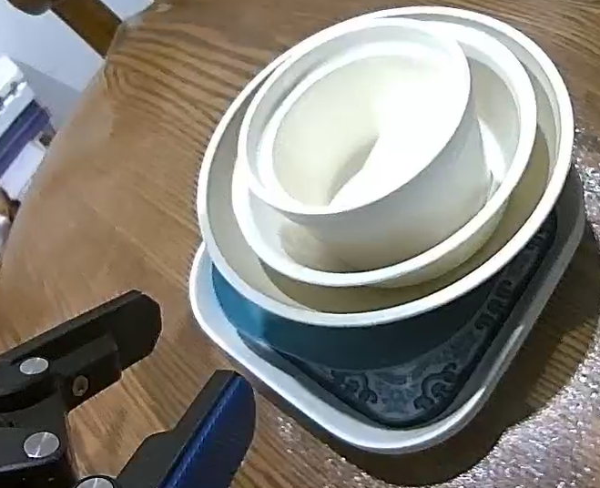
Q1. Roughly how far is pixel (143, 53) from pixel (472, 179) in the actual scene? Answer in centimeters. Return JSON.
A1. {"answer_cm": 36.0}

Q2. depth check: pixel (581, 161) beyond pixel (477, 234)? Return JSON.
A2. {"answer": true}

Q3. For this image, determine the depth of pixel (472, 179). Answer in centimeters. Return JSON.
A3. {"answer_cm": 16.5}

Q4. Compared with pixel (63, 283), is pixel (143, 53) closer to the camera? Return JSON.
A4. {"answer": false}

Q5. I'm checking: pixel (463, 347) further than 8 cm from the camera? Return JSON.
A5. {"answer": true}

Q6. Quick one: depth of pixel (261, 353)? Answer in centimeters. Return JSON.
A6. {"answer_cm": 22.6}

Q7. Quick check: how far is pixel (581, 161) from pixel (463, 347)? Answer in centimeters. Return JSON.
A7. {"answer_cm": 10.5}

